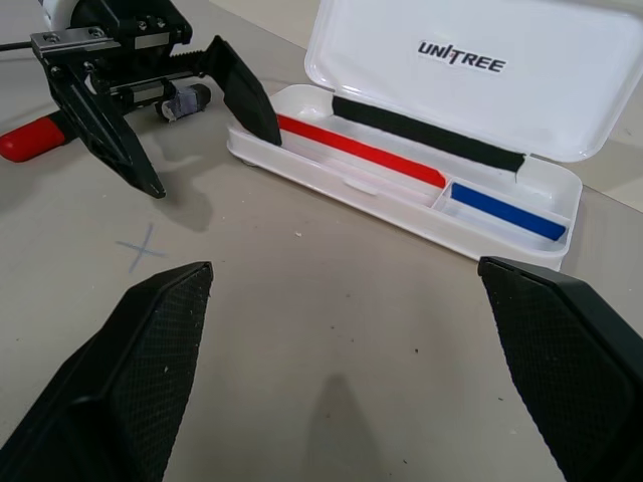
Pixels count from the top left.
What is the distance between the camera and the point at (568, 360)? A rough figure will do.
0.07 m
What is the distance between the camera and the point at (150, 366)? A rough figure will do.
0.07 m
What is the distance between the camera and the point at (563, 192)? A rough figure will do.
0.22 m
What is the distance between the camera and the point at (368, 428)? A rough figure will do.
0.13 m
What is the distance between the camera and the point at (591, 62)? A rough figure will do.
0.20 m
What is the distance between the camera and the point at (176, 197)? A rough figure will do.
0.23 m
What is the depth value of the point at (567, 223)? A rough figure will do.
0.21 m
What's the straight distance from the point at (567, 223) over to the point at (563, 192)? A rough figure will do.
0.03 m
